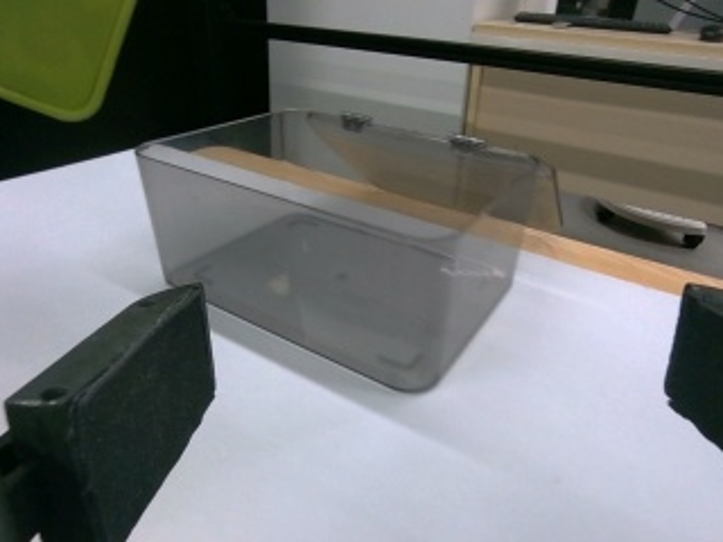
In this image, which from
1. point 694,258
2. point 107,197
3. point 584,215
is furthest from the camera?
point 584,215

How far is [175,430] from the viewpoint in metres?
0.081

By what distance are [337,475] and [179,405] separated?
0.540 feet

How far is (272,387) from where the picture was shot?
279 mm

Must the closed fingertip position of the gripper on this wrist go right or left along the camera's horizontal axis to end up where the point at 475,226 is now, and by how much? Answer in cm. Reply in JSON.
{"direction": "right", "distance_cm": 4.1}

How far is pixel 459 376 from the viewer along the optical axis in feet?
0.943

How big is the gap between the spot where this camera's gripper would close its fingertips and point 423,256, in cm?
11.9

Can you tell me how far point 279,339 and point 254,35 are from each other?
132.3cm

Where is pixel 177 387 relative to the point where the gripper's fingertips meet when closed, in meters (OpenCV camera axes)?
(-0.046, 0.011, -0.030)

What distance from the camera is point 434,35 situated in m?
1.384

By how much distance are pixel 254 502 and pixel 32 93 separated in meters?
0.203

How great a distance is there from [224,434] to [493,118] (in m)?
1.367

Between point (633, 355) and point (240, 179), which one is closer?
point (240, 179)

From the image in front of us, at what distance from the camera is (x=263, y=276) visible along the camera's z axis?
0.297 m

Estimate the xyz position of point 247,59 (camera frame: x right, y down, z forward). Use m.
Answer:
(-0.337, -0.630, 1.482)

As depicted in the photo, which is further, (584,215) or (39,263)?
(584,215)

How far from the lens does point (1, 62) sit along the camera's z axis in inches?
8.52

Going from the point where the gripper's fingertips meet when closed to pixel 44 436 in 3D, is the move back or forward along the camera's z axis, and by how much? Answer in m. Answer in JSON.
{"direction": "back", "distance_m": 0.052}

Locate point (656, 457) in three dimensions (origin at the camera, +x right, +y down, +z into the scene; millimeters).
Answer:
(149, 94, 237)

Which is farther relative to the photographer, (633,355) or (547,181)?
(547,181)

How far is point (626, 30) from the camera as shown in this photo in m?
1.317

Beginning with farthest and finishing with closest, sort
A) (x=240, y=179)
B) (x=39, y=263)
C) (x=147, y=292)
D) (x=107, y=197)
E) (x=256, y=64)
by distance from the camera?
(x=256, y=64) > (x=107, y=197) > (x=39, y=263) > (x=147, y=292) > (x=240, y=179)

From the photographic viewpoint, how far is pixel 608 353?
1.006ft

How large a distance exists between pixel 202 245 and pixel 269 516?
0.174 metres

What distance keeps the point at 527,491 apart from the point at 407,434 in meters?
0.063

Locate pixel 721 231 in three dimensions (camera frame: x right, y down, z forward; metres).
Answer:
(1.466, -0.161, 1.890)

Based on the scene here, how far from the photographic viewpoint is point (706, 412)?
0.083 meters
